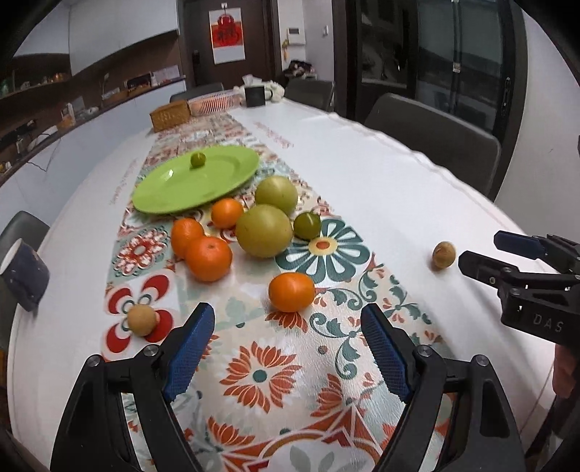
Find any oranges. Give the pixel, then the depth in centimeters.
(208, 258), 17.6 centimetres
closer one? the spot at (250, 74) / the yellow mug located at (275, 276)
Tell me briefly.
I can't find the yellow mug in this picture.
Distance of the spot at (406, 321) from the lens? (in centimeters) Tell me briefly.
The spot at (406, 321) sits about 15.6 centimetres away.
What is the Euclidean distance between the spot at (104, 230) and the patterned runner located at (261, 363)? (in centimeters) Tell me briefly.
About 32.1 centimetres.
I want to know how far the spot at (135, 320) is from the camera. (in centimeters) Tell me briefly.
14.4 centimetres, roughly.
